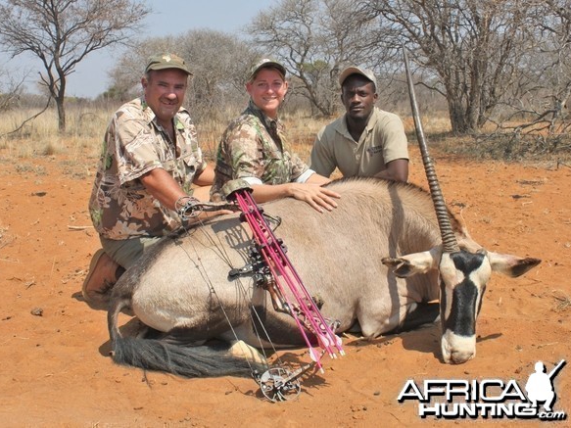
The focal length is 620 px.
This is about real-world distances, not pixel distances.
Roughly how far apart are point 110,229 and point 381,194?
7.06ft

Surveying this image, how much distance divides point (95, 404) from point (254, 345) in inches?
44.8

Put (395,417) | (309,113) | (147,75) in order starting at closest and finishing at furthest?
(395,417), (147,75), (309,113)

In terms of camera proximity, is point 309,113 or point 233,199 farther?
point 309,113

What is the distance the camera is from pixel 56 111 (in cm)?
2331

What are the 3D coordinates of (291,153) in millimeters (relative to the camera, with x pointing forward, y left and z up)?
(5387, -51, 524)

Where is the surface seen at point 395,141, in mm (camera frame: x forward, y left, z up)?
(5377, -945, 624)

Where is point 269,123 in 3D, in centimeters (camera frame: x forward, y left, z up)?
(507, 13, 73)

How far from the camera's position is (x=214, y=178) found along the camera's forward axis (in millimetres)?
5319

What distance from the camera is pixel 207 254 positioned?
4112 millimetres

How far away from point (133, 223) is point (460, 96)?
1283 centimetres

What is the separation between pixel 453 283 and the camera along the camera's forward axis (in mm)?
3788

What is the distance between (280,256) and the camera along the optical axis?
4.01 metres

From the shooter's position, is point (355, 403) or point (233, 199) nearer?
point (355, 403)

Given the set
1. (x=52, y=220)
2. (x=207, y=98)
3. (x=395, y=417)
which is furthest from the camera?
(x=207, y=98)

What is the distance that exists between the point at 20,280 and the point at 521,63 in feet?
51.2

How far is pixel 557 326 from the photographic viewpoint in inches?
165

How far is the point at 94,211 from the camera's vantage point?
16.4ft

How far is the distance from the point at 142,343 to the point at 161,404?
22.5 inches

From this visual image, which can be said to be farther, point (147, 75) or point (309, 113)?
point (309, 113)

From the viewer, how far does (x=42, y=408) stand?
3286 mm

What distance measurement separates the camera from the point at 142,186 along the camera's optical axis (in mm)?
4810

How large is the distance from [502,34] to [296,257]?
495 inches
